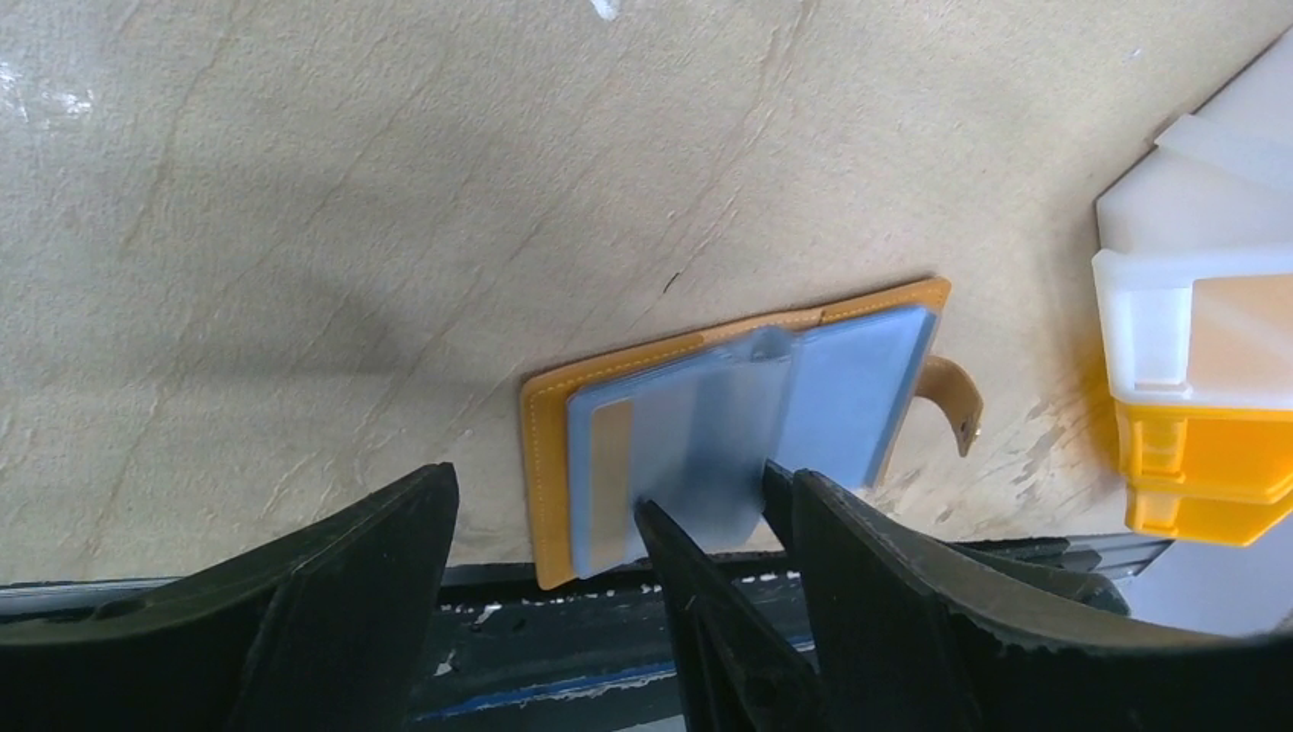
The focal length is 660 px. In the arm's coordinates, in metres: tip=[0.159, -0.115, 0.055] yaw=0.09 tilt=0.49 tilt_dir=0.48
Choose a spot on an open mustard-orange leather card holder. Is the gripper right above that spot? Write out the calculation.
Open mustard-orange leather card holder: at (854, 389)
Spot straight below the gripper: (548, 359)
Gap right in the picture ≈ 0.111 m
Gap up in the picture ≈ -0.043 m
Picture right, in the arm's axes = (cos(yaw), sin(yaw)) = (cos(0.09), sin(0.09)) = (0.996, 0.090)
Picture up, in the arm's axes = (-sin(yaw), cos(yaw)) = (-0.090, 0.996)
Move = gap right × picture right + gap up × picture up = 0.111 × (0.996, 0.090) + (-0.043) × (-0.090, 0.996) = (0.114, -0.033) m
Goal = tip + move = (0.159, -0.115) + (0.114, -0.033) = (0.273, -0.148) m
Distance to move = √(0.114² + (-0.033)²) = 0.119 m
Lined up (within 0.02 m)? 0.119 ≥ 0.02, so no
